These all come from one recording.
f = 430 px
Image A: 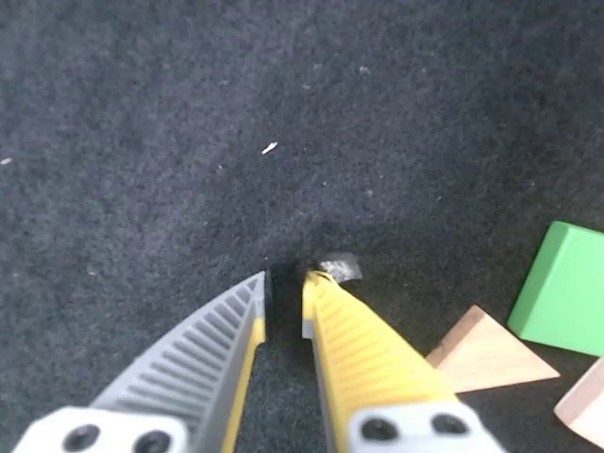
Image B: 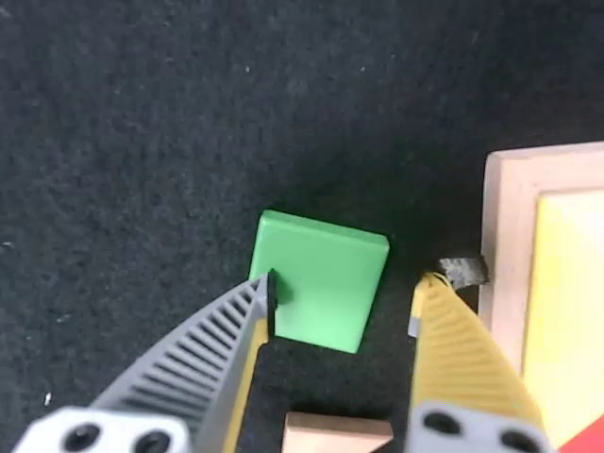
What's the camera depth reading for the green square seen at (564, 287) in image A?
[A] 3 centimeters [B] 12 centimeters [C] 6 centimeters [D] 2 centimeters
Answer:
B
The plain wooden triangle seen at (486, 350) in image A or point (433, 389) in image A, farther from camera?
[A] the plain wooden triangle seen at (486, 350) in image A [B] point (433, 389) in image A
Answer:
A
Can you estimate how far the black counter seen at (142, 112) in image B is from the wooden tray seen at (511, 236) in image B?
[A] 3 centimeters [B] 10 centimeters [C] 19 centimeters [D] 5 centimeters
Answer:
B
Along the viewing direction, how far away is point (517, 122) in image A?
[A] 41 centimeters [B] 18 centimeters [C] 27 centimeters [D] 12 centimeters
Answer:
D
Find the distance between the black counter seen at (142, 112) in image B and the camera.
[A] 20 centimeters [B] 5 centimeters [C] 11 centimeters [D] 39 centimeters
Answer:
C
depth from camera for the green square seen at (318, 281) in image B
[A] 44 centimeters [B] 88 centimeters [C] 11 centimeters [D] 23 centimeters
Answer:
C
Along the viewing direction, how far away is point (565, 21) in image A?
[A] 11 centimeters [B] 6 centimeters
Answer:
A
